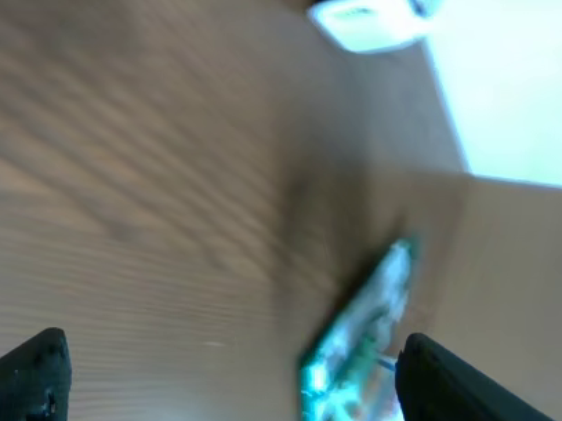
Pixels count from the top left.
Question: how much further is the spot at (x=282, y=242) than the spot at (x=116, y=399) from the cam
Answer: Roughly 13 centimetres farther from the camera.

Question: Tell me how far into the scene the spot at (x=366, y=343) sits, measured from the camera.
Answer: Close to 55 centimetres.

Question: Distance, the spot at (x=366, y=343) to the spot at (x=282, y=242)?
Answer: I'd say 24 centimetres.

Question: Camera distance of the spot at (x=442, y=148)?
Answer: It's 77 centimetres away.

